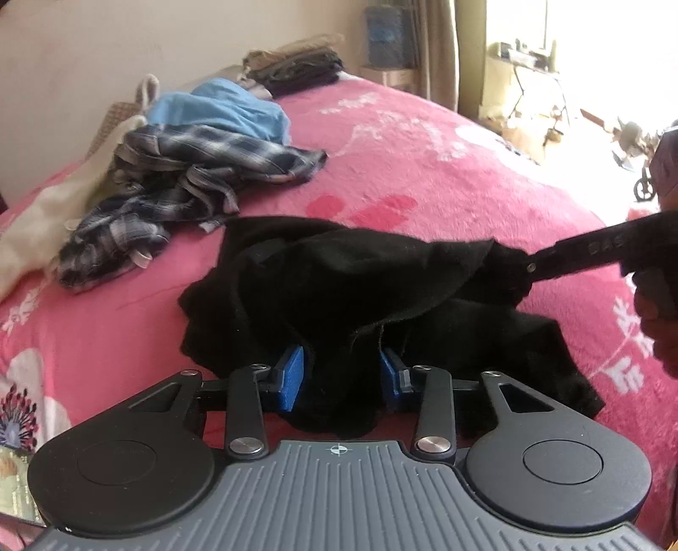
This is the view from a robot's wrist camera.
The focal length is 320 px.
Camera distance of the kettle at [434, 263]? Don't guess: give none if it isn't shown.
none
Does the plaid shirt at [191, 170] sit beyond the 20 centimetres mark from the camera? (Y/N)
Don't guess: give none if it isn't shown.
Y
Locate the crumpled black garment and estimate the distance from the camera (centimetres). Don't guess: give none if it isn't shown.
[360, 276], 15.8 centimetres
Which has the lower depth value, point [431, 377] or the pink bedspread at [424, 161]? Don't guess: give none if it isn't shown.
point [431, 377]
Would the blue garment at [220, 106] be more than 17 centimetres from the camera in this shot? (Y/N)
Don't guess: give none if it isn't shown.
Y
